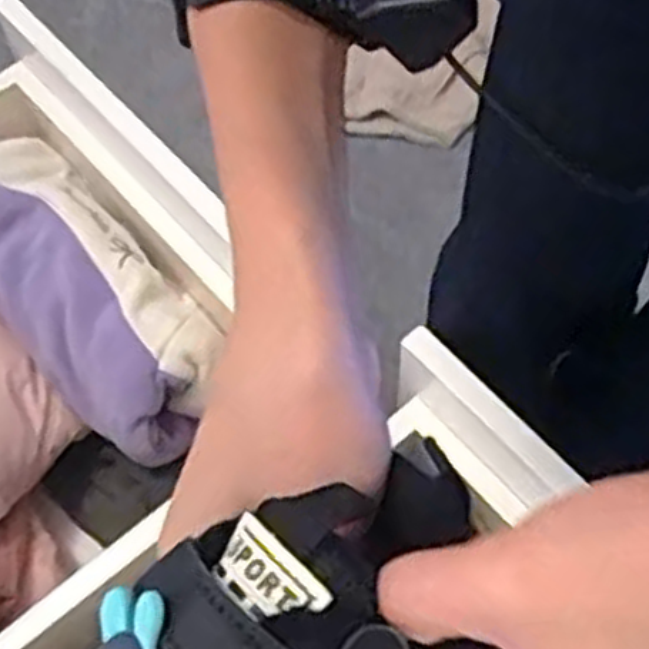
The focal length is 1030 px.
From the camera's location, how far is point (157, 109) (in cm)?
134.2

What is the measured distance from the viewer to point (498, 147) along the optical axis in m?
0.63

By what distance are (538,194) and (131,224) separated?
40.4 centimetres

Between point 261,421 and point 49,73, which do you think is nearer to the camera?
point 261,421

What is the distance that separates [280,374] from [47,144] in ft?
2.41

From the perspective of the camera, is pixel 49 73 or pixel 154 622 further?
pixel 49 73

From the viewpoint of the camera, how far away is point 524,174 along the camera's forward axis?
2.092 ft

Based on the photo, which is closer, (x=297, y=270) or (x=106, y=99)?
(x=297, y=270)

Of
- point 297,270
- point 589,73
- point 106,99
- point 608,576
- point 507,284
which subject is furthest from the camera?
point 106,99

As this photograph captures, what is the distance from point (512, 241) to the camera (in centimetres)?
66.0

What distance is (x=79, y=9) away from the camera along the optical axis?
55.92 inches

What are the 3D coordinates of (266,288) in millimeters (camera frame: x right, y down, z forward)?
(-16, -10, 281)

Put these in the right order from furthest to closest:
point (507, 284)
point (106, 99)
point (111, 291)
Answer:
1. point (106, 99)
2. point (111, 291)
3. point (507, 284)

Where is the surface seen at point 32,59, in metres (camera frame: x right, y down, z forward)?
(-0.265, -0.241, 0.929)

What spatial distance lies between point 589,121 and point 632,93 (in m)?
0.03

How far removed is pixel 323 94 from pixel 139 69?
1.10 metres

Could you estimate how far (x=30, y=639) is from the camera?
69.7 centimetres

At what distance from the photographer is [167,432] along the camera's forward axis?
2.868 feet

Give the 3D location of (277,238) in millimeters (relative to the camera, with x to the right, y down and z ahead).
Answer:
(-13, -23, 278)

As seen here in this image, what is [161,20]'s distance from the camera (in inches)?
54.32

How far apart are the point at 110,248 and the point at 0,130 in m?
0.17

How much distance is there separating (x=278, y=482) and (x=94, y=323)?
0.61 meters

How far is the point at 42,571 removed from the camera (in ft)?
2.88
